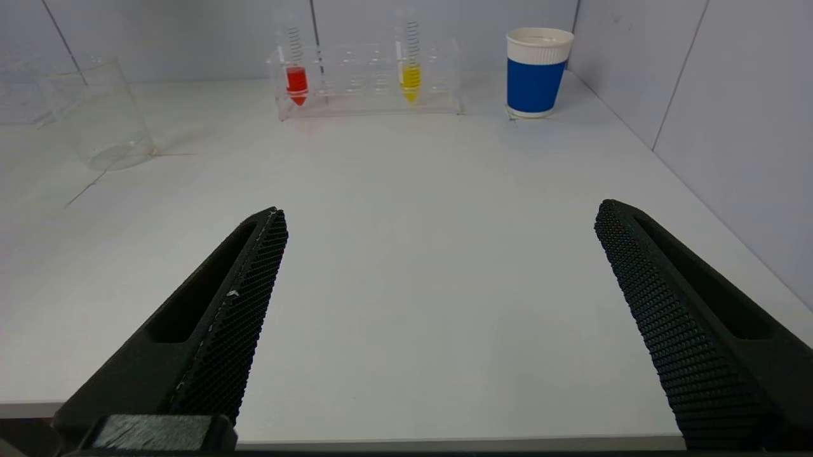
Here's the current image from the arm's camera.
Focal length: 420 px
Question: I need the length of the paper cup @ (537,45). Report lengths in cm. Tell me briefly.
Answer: Somewhere around 10.9 cm.

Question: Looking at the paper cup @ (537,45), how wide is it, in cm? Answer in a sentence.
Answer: I'd say 6.3 cm.

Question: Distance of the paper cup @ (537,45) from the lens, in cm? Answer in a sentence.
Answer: The depth is 45.4 cm.

